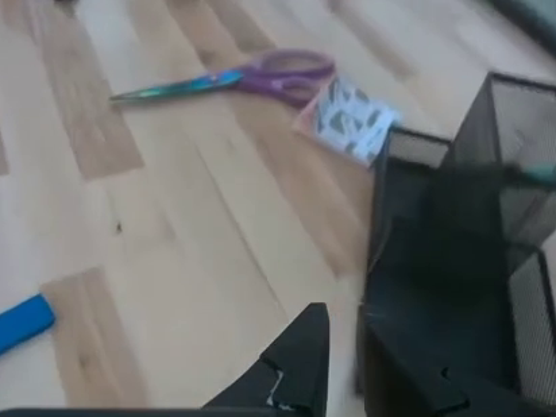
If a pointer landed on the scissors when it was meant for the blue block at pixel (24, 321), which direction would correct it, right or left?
left
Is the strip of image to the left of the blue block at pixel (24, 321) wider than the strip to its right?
no
